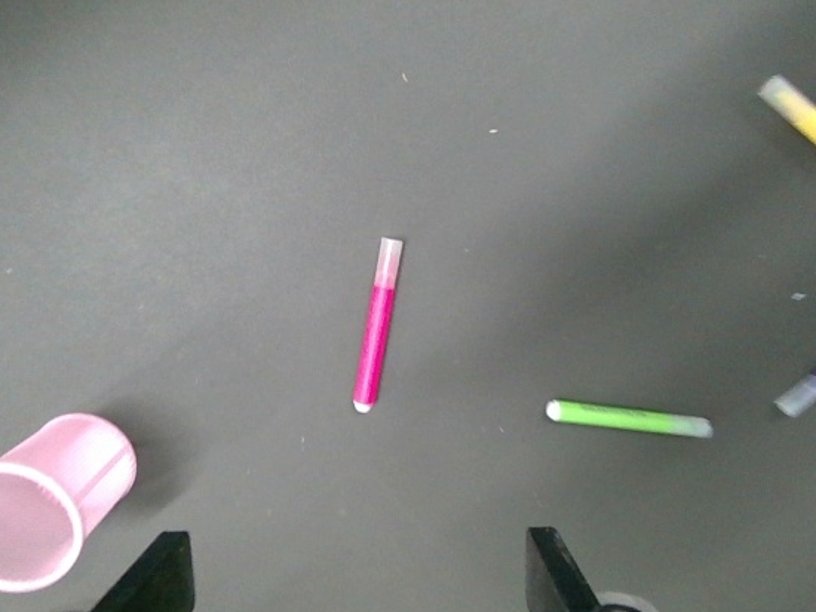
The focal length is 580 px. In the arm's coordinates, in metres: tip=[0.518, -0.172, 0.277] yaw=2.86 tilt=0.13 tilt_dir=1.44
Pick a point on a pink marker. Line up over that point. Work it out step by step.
Pink marker: at (387, 265)
Spot straight below the gripper: (376, 351)
Error right in the picture ≈ 0.010 m
Error up in the picture ≈ 0.065 m
Picture right, in the arm's axes = (cos(yaw), sin(yaw)) = (cos(2.86), sin(2.86)) = (-0.961, 0.278)
Picture up, in the arm's axes = (-sin(yaw), cos(yaw)) = (-0.278, -0.961)
Move = error right · picture right + error up · picture up = 0.010 · (-0.961, 0.278) + 0.065 · (-0.278, -0.961) = (-0.028, -0.060) m
Target = tip + move = (0.518, -0.172) + (-0.028, -0.060) = (0.490, -0.232) m
Length of the move = √((-0.028)² + (-0.060)²) = 0.066 m
Lined up to begin with (within 0.02 m)? 0.066 ≥ 0.02, so no
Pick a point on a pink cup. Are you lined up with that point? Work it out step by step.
Pink cup: at (15, 517)
Spot straight below the gripper: (376, 351)
Error right in the picture ≈ -0.269 m
Error up in the picture ≈ -0.110 m
Picture right, in the arm's axes = (cos(yaw), sin(yaw)) = (cos(2.86), sin(2.86)) = (-0.961, 0.278)
Picture up, in the arm's axes = (-sin(yaw), cos(yaw)) = (-0.278, -0.961)
Move = error right · picture right + error up · picture up = -0.269 · (-0.961, 0.278) + (-0.110) · (-0.278, -0.961) = (0.289, 0.031) m
Target = tip + move = (0.518, -0.172) + (0.289, 0.031) = (0.807, -0.141) m
Length of the move = √(0.289² + 0.031²) = 0.291 m
Lined up (within 0.02 m)? 0.291 ≥ 0.02, so no
